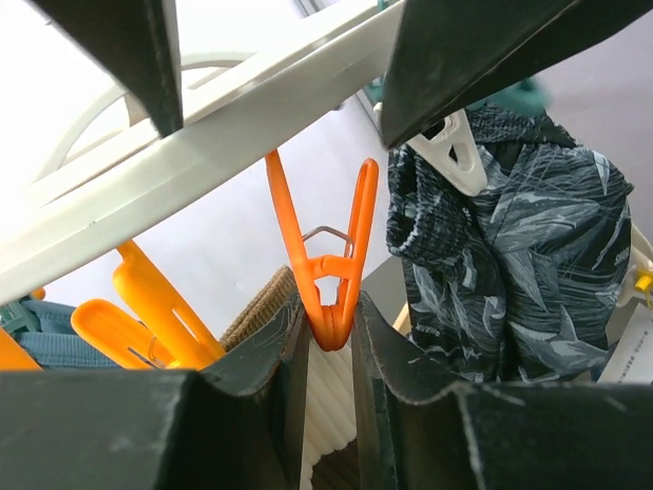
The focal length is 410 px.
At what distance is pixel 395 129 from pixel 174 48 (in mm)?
68

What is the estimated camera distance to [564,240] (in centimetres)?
25.5

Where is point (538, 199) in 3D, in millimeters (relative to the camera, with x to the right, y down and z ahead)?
(130, -28, 250)

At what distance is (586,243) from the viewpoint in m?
0.253

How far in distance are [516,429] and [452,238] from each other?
0.236 metres

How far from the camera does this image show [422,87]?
4.31 inches

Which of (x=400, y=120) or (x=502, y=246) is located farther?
(x=502, y=246)

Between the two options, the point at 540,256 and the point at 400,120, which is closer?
the point at 400,120

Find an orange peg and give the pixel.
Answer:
[333,267]

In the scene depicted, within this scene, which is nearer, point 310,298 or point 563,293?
point 310,298

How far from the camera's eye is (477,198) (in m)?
0.265

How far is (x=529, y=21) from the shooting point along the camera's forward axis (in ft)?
0.264

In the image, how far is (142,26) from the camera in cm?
7.3

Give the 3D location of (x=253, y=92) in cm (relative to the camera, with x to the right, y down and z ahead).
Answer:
(-1.9, -4.1, 11.0)

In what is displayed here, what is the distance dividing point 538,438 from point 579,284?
279 mm

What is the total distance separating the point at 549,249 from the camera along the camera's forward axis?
26.1cm

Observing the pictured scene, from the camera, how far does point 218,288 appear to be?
2.742 feet
